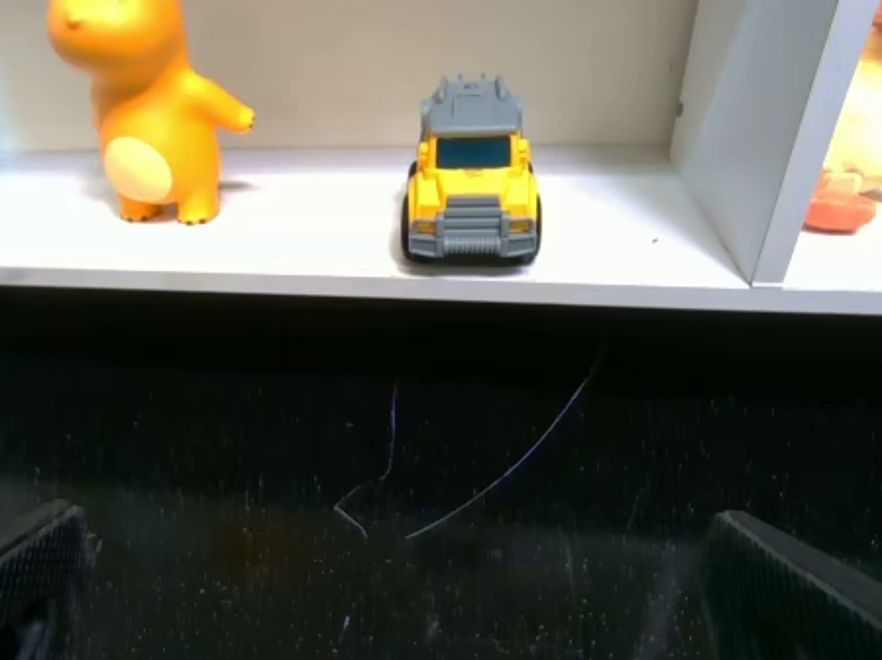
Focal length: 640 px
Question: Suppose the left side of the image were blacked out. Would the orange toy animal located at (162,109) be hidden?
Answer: Yes.

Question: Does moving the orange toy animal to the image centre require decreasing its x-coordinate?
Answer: No.

